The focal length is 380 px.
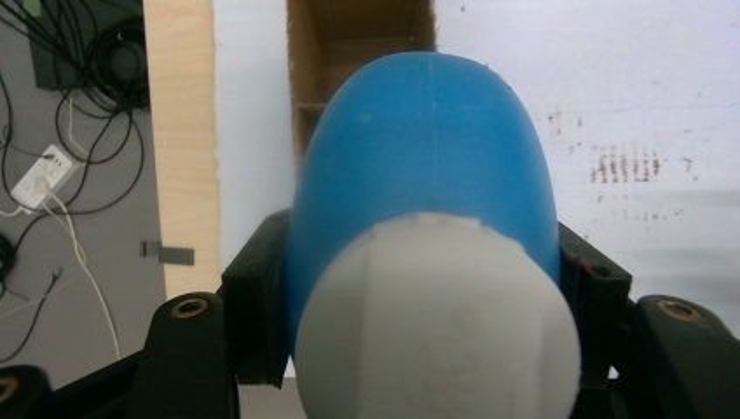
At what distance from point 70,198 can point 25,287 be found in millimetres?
318

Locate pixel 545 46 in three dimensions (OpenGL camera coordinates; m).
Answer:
(0.188, 0.177, -0.405)

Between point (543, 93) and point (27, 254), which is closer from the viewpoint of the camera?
point (543, 93)

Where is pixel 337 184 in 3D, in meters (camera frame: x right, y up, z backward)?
(-0.007, 0.005, -0.077)

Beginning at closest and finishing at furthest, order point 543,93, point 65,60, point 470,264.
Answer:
1. point 470,264
2. point 543,93
3. point 65,60

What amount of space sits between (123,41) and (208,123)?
2.793 feet

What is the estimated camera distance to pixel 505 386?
0.180 feet

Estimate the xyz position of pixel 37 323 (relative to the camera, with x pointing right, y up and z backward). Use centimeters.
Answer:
(-101.7, -34.6, -114.9)

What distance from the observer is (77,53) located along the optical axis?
3.428 feet

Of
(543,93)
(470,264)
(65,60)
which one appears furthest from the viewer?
(65,60)

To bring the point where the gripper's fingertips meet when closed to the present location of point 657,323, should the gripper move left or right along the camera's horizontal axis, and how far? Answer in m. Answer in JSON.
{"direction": "right", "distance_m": 0.040}

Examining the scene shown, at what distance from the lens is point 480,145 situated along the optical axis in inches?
2.98

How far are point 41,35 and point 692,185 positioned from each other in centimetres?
148.4

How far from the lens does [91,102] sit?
41.54 inches

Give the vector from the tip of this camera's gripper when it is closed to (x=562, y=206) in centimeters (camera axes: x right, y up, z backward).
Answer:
(20.8, 1.2, -31.3)

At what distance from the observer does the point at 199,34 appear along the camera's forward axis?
0.43m

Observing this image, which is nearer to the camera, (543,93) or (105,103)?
(543,93)

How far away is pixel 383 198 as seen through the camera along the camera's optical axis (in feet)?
0.24

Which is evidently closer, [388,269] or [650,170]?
[388,269]

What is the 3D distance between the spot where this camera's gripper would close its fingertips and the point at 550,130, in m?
0.37

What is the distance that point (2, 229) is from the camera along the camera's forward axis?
1.11 m

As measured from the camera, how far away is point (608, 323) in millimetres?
76

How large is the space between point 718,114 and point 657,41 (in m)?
0.10

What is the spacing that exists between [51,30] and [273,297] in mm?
1388

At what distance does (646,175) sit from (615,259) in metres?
0.10

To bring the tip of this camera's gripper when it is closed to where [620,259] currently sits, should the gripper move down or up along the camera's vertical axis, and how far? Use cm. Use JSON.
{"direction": "down", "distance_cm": 4.8}

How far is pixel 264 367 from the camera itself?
0.08 meters
